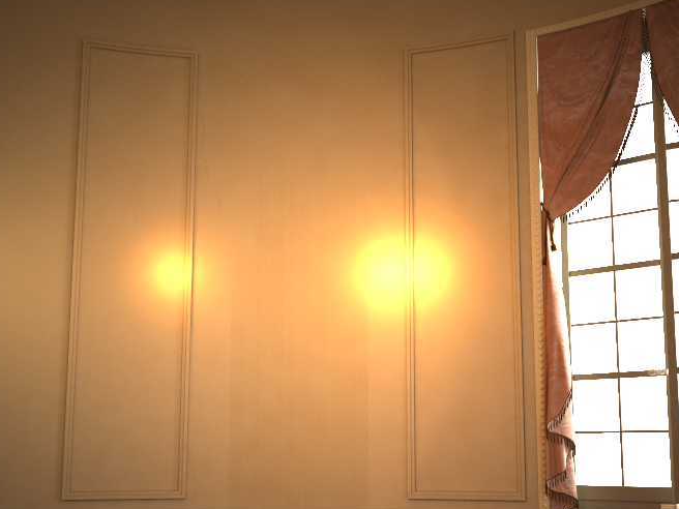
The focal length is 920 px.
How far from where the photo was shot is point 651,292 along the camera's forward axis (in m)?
5.12

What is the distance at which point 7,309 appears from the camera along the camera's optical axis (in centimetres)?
536

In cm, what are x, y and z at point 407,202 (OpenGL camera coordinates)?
(42, 32, -569)

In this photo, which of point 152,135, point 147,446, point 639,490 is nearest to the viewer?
point 639,490

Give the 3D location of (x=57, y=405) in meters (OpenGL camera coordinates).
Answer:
(-1.65, -0.88, -5.36)

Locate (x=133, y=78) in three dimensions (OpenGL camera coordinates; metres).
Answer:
(-1.30, 1.11, -5.90)

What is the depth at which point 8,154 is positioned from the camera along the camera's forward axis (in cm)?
554

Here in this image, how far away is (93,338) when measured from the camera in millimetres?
5504

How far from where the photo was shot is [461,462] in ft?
17.3

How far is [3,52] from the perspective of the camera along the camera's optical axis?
5647mm

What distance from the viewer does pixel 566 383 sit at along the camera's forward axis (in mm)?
4966

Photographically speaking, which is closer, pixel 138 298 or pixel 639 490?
pixel 639 490

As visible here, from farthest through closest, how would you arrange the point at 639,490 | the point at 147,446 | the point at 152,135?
the point at 152,135 > the point at 147,446 > the point at 639,490

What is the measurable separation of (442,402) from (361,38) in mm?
2394

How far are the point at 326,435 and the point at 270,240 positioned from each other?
126cm

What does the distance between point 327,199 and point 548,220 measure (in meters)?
1.38

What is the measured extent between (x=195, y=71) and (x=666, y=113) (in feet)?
9.47

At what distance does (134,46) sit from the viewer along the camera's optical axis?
19.4 ft

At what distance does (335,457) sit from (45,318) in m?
1.91

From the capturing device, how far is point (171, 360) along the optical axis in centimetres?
558

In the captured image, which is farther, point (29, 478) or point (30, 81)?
point (30, 81)

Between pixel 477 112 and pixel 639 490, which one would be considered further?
pixel 477 112

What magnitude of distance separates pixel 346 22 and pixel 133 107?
1.47m
